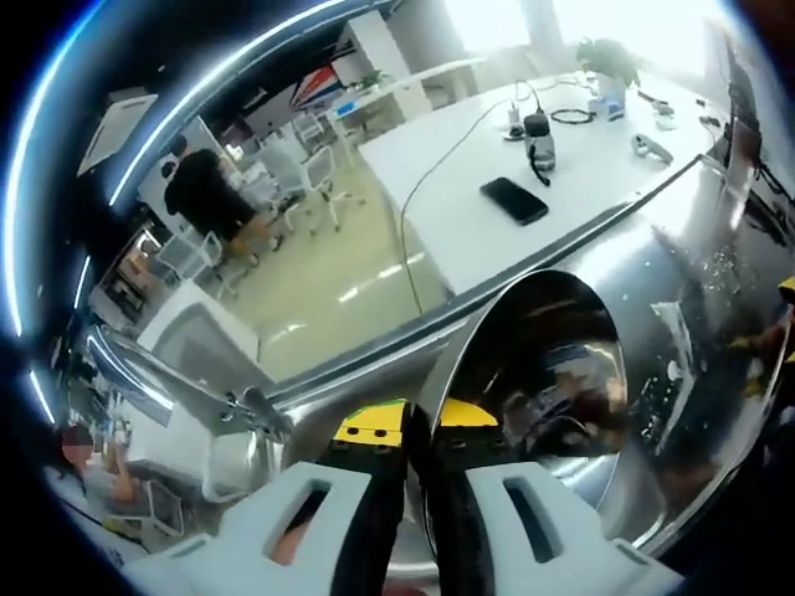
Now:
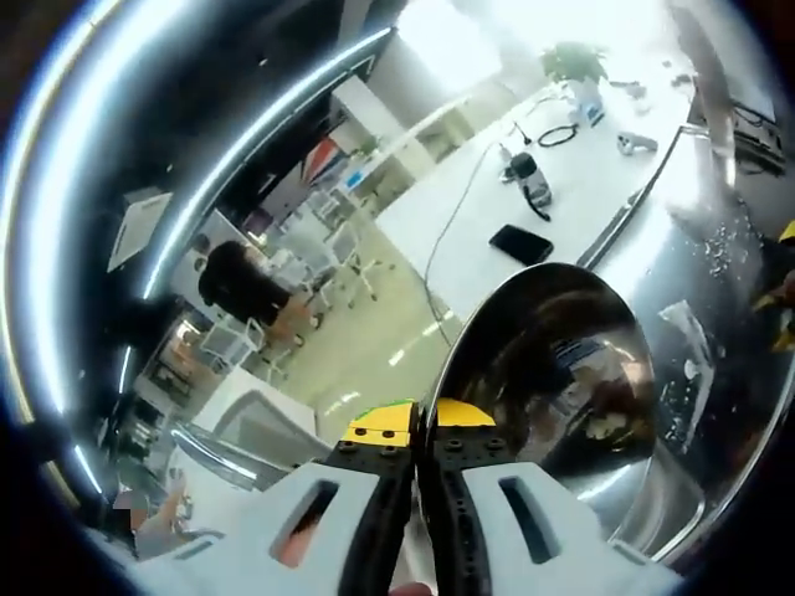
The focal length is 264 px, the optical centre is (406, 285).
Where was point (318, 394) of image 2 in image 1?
[265, 320]
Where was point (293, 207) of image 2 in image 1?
[277, 127]
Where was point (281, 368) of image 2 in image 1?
[233, 287]
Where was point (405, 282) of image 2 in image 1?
[372, 219]
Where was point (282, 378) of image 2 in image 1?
[232, 298]
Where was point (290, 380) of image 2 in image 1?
[239, 301]
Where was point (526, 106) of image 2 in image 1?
[544, 82]
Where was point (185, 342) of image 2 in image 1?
[143, 252]
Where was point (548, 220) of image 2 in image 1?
[547, 184]
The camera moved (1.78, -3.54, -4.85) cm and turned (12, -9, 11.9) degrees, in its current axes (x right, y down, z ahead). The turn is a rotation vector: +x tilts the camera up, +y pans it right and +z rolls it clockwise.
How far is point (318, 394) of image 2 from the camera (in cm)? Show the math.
Same point in image 1: (265, 320)
Lens distortion: too large to triangulate
Depth by eye ~ 218.7 cm
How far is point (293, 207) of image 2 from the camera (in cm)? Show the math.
Same point in image 1: (277, 127)
Lens distortion: too large to triangulate
Depth by eye ~ 482.6 cm
